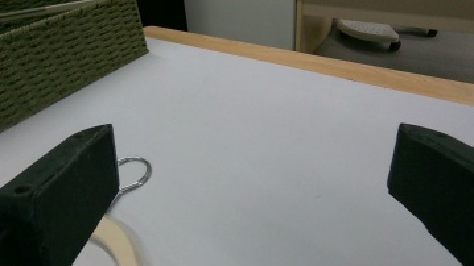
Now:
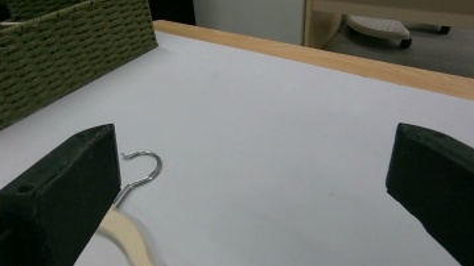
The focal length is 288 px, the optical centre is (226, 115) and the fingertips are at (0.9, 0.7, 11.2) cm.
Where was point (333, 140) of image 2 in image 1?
[321, 143]
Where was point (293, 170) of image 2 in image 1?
[283, 173]
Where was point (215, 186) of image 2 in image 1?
[205, 190]
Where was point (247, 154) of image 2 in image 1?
[237, 159]
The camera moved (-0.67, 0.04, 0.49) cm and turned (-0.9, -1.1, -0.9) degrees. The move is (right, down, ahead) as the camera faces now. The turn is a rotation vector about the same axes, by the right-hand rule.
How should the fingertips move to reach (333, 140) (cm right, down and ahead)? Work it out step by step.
In image 1: (321, 143)
Lens distortion: small
Without the rotation = (321, 143) rotated by (0.9, 1.1, 0.9) degrees = (327, 140)
Disparity in x = 327 - 333 = -6 px, too small to triangulate
Depth by eye ≈ 31.8 cm
Right of the camera = (x - centre x) * depth / focal length = (333 - 226) * 31.8 / 288 = 11.8 cm
Down from the camera = (y - centre y) * depth / focal length = (140 - 115) * 31.8 / 288 = 2.8 cm
From the fingertips = (right, down, depth) - fingertips = (11.8, 2.8, 31.8) - (0.9, 0.7, 11.2) = (10.9, 2.1, 20.6) cm
Between the fingers? no
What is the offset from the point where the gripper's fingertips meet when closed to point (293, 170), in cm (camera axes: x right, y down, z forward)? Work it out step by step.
In image 1: (283, 173)
Lens distortion: small
Without the rotation = (283, 173) rotated by (0.9, 1.1, 0.9) degrees = (288, 169)
Disparity in x = 288 - 293 = -5 px, too small to triangulate
Depth by eye ≈ 29.1 cm
Right of the camera = (x - centre x) * depth / focal length = (293 - 226) * 29.1 / 288 = 6.8 cm
Down from the camera = (y - centre y) * depth / focal length = (170 - 115) * 29.1 / 288 = 5.6 cm
From the fingertips = (right, down, depth) - fingertips = (6.8, 5.6, 29.1) - (0.9, 0.7, 11.2) = (5.9, 4.9, 17.9) cm
Between the fingers? no
